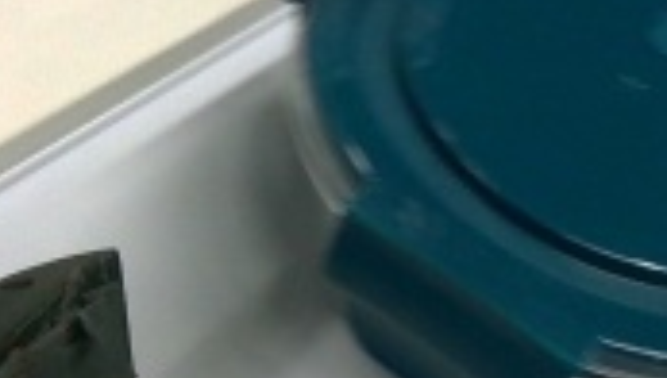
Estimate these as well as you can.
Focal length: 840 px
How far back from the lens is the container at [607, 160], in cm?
16.8 cm

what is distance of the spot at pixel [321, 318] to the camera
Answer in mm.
212 mm

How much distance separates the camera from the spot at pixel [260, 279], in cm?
21.7 cm

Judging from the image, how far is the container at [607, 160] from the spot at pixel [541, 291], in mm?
40 mm

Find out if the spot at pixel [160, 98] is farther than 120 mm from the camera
Yes

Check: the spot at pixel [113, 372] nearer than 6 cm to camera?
No

